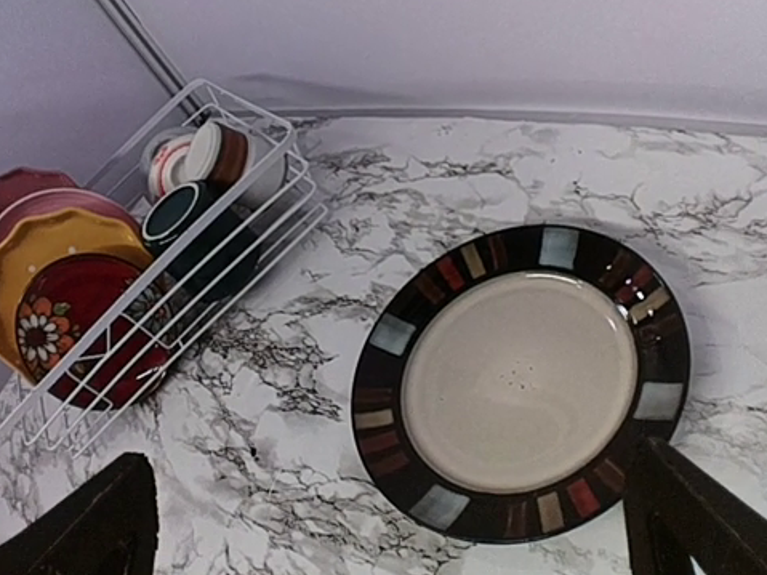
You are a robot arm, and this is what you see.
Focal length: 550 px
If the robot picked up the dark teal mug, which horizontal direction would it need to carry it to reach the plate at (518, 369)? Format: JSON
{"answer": "right"}

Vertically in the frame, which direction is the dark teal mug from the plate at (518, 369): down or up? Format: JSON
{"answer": "up"}

